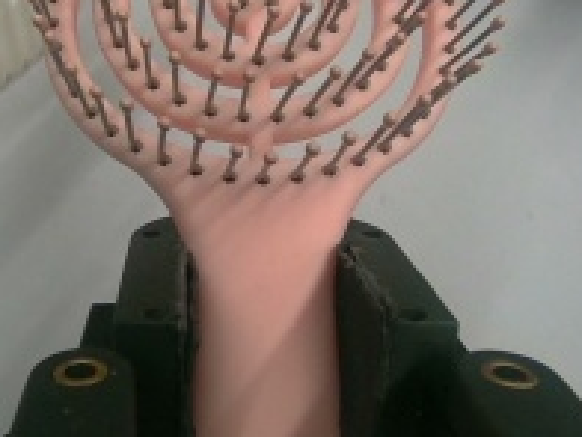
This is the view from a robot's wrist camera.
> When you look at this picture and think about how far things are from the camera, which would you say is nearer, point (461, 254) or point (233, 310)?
point (233, 310)
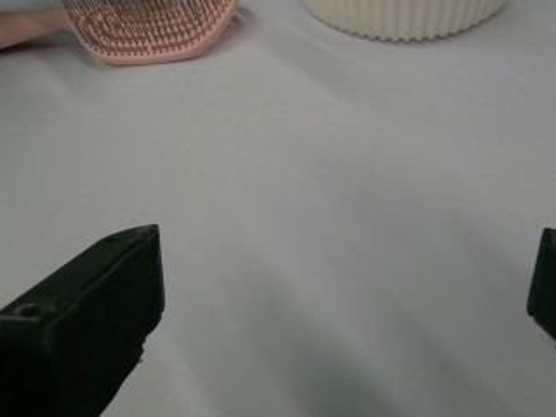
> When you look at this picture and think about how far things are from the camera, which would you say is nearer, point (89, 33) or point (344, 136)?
point (344, 136)
